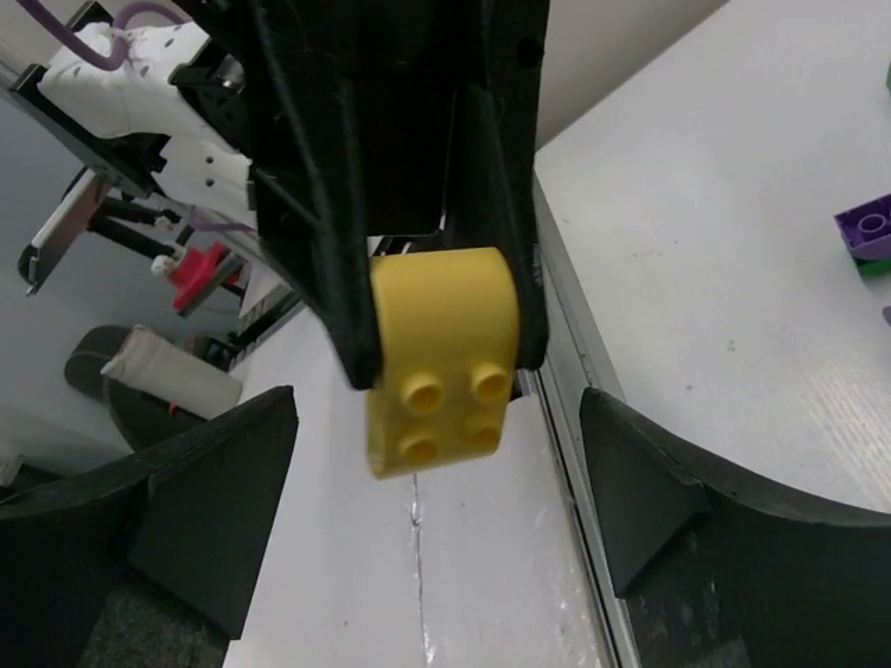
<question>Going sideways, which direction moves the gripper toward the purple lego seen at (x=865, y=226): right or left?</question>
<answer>right</answer>
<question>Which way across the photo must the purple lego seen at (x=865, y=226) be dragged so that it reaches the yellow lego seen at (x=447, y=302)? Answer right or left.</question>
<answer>left</answer>
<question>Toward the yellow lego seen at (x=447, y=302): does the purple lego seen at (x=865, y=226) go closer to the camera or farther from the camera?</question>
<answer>closer</answer>
